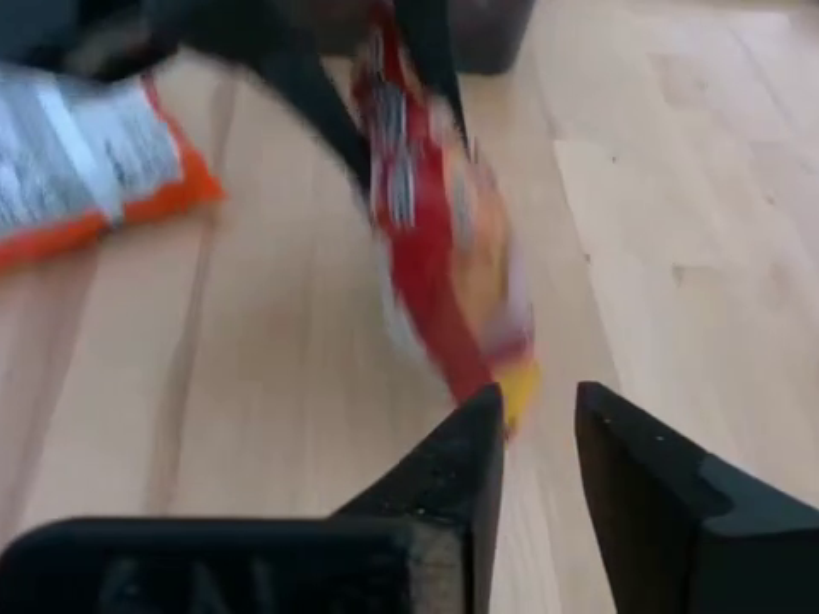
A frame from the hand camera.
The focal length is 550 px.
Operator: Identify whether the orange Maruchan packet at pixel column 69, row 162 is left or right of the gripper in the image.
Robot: The orange Maruchan packet at pixel column 69, row 162? left.
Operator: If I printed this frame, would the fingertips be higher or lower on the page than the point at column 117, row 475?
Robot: In the frame, the fingertips appear higher than the point at column 117, row 475.
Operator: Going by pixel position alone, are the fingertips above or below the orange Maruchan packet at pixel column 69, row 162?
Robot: The fingertips appear below the orange Maruchan packet at pixel column 69, row 162 in the picture.
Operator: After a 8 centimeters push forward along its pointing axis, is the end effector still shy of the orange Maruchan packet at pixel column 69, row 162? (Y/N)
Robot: Y.
